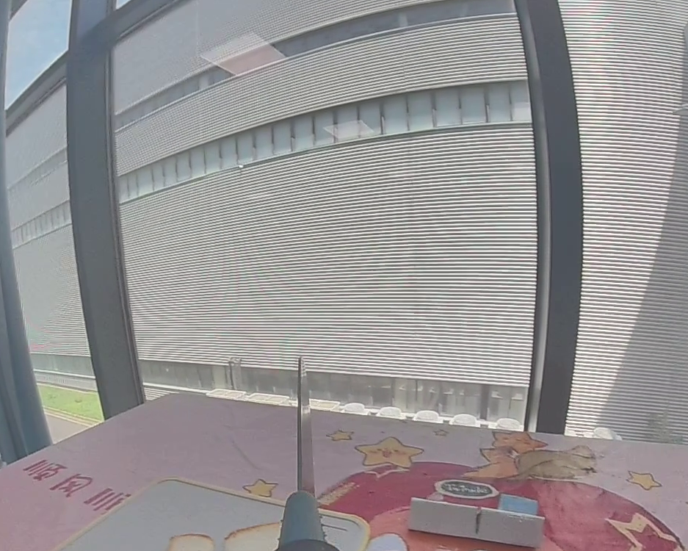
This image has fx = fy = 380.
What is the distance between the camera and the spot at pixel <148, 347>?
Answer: About 135.9 cm
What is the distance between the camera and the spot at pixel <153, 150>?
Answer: About 127.0 cm
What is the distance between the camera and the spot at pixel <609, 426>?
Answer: About 74.0 cm
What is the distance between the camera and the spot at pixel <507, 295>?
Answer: About 86.7 cm
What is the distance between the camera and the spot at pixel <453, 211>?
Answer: About 90.8 cm
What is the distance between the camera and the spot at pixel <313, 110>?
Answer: About 103.0 cm
